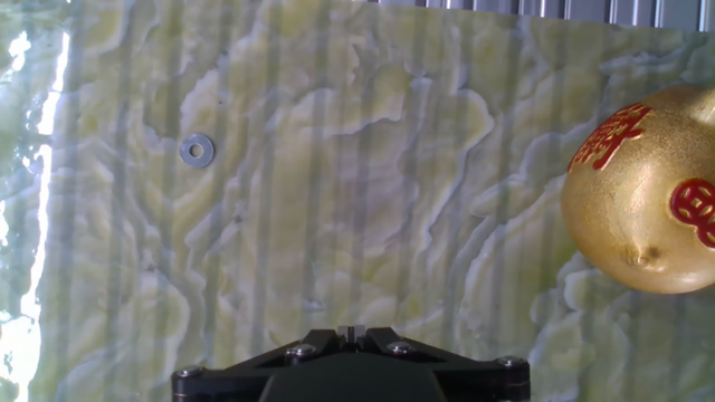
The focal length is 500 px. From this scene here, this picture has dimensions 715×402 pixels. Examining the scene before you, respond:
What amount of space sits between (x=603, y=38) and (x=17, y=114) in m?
0.49

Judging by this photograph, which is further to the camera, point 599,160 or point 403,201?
point 403,201

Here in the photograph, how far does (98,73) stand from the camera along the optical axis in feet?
1.35

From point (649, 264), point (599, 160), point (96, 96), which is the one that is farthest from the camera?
point (96, 96)

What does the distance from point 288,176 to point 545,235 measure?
0.22 m

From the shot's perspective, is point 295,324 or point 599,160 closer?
point 599,160

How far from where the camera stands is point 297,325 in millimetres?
424

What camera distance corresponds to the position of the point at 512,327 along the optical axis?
43.0cm

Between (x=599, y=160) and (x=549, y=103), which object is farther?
(x=549, y=103)

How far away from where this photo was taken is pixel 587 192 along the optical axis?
0.35 metres

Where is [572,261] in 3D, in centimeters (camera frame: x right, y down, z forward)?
(17.9, 5.6, 42.9)

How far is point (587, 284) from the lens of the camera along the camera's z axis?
43.0 centimetres

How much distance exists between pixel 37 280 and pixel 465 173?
1.193 feet

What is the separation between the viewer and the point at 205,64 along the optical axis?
41.4cm

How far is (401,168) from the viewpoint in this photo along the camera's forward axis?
422mm

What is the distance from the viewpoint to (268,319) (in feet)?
1.39

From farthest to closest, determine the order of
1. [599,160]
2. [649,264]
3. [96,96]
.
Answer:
[96,96]
[599,160]
[649,264]

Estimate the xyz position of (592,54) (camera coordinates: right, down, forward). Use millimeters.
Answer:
(193, -118, 423)

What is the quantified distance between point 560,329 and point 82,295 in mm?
400

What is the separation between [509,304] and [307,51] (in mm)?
271

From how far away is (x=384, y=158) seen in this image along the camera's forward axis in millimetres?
421

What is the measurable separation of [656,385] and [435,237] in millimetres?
231

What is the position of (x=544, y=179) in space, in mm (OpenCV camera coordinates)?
(155, -14, 425)
